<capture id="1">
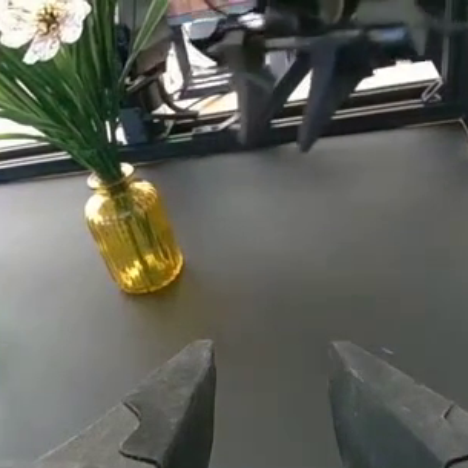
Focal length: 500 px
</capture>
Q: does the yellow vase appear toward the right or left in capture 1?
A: Left
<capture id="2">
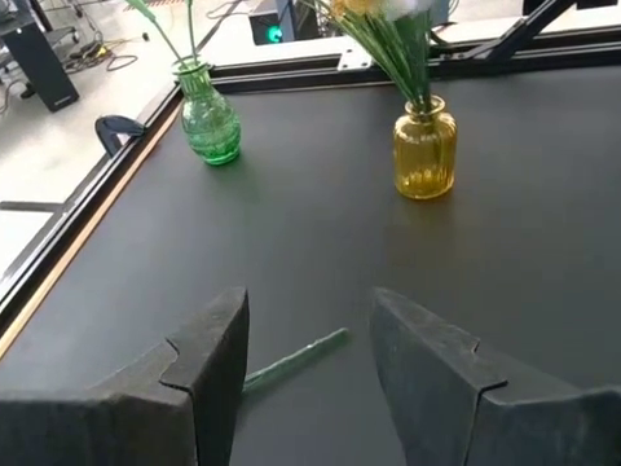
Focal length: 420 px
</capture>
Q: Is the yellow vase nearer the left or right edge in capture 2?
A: Right
